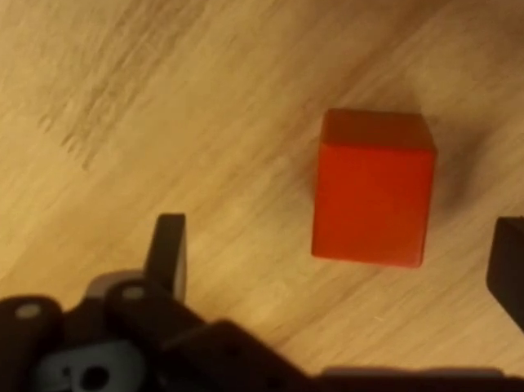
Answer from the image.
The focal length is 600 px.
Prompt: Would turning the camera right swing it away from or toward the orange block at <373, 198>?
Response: Toward

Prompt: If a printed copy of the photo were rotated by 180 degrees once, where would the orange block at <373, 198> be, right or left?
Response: Left

